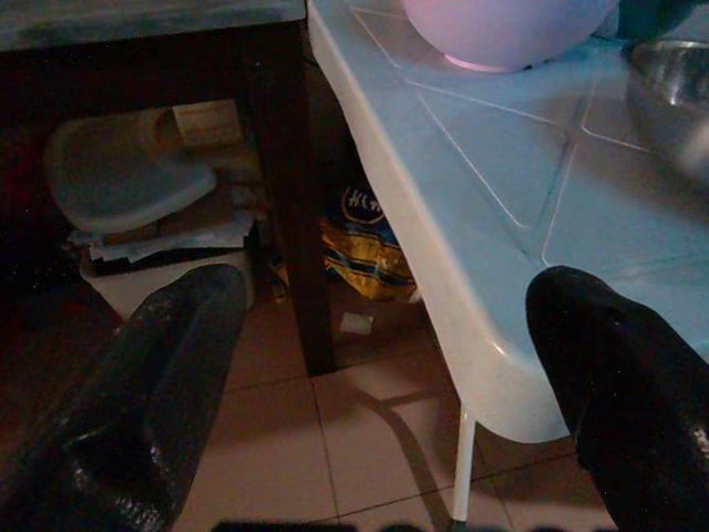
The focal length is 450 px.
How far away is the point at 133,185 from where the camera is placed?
84.3 centimetres

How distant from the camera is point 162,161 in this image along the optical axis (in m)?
0.89

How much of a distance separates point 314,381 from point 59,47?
65.8 cm

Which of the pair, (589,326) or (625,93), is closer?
(589,326)

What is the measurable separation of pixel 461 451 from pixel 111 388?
72.6 centimetres

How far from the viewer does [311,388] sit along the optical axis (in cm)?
85.8

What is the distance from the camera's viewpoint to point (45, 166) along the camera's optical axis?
875 mm

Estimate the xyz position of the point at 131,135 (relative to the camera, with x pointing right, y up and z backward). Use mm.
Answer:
(-470, 271, -940)

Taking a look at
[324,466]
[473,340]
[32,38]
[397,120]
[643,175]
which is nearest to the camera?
[473,340]

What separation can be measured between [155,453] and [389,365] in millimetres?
845

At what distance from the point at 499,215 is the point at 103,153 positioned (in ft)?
3.09

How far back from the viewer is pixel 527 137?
0.715ft

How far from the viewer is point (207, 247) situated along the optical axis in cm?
81.5

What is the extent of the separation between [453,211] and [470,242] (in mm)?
19

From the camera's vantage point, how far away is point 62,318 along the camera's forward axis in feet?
3.15

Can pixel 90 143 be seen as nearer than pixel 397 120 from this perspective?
No

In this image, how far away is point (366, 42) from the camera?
0.31 metres

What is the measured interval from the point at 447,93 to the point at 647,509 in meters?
0.23

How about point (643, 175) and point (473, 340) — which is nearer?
point (473, 340)

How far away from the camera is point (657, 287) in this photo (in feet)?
0.48

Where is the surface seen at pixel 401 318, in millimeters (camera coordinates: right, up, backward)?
(95, -112, -951)

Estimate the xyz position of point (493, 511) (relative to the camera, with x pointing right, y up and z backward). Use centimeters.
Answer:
(21.7, -38.9, -70.8)

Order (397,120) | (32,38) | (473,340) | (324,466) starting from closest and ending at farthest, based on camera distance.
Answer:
1. (473,340)
2. (397,120)
3. (32,38)
4. (324,466)
